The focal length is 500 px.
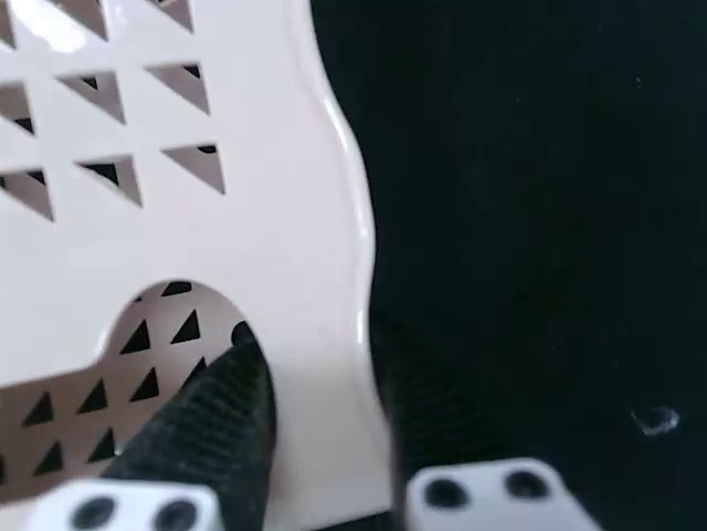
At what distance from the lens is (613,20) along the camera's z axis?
200 millimetres

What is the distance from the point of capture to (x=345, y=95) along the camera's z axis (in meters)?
0.177

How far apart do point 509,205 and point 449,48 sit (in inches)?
2.46

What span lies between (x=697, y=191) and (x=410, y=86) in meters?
0.130

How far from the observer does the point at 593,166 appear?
19.9cm

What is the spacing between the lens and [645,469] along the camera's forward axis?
0.205 metres

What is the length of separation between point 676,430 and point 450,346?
10.7 centimetres

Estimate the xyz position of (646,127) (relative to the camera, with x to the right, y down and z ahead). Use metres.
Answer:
(0.121, -0.053, 0.203)

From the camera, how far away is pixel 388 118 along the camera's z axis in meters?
0.181

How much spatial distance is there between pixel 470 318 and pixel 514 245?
0.108ft

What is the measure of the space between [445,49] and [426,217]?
0.062 meters

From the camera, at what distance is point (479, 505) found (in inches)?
2.82

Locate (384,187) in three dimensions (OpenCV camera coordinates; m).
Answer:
(0.014, -0.025, 0.181)

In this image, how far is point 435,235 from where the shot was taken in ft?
0.609

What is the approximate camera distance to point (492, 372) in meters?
0.191

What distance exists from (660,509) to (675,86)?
174 millimetres

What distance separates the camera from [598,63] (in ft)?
0.650

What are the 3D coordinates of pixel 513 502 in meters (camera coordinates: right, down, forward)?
(0.024, 0.035, 0.072)
